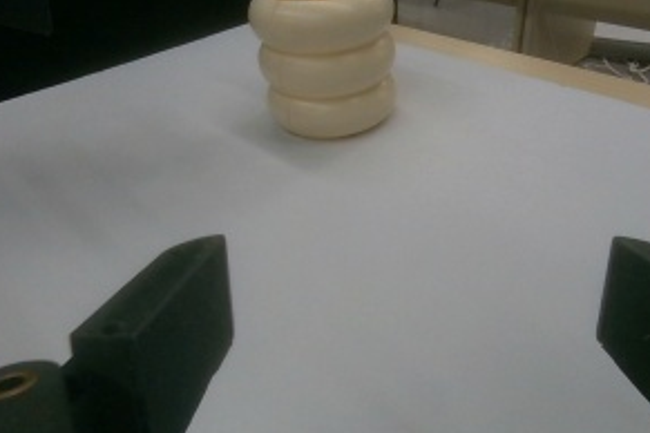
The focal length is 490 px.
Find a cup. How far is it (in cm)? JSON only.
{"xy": [327, 50], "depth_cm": 32.6}
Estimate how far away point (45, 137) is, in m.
0.408
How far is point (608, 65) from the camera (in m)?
2.079
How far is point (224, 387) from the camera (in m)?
0.212
